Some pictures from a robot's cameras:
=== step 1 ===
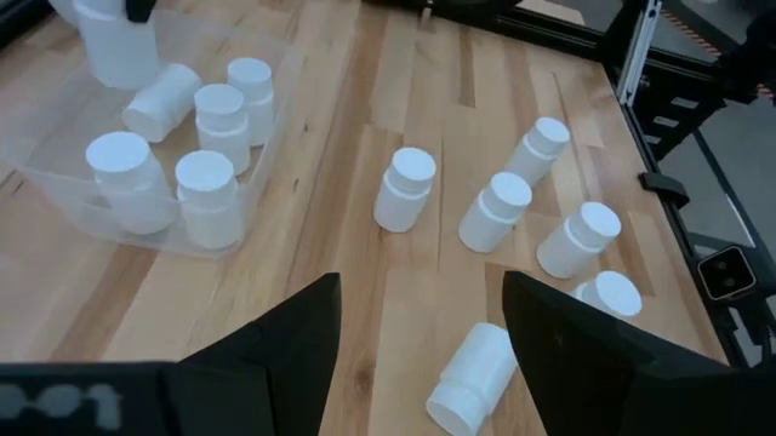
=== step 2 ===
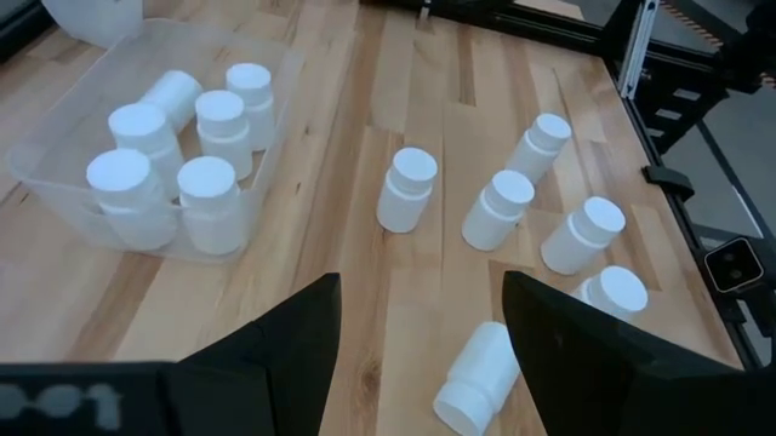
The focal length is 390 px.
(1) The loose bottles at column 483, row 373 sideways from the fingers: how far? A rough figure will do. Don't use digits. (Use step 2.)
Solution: right by five centimetres
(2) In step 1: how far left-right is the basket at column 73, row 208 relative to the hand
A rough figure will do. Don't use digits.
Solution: left by twenty-two centimetres
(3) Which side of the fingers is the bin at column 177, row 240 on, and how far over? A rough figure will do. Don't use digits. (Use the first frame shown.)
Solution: left by seventeen centimetres
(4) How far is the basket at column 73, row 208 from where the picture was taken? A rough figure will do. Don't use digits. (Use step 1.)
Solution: twenty-six centimetres
